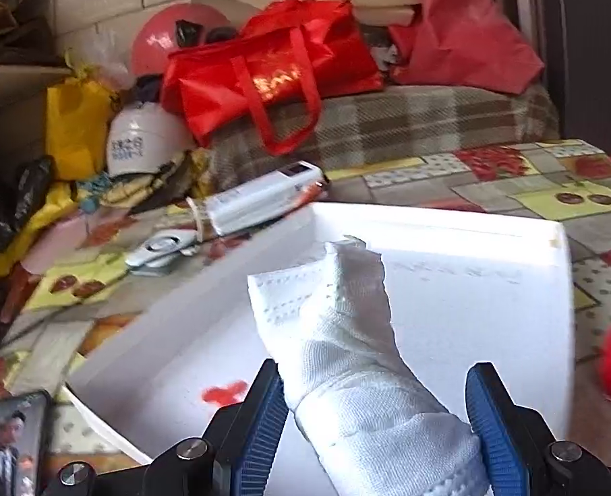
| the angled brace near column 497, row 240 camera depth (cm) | Angled brace not found |
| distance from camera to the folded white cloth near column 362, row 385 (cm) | 9.9 |
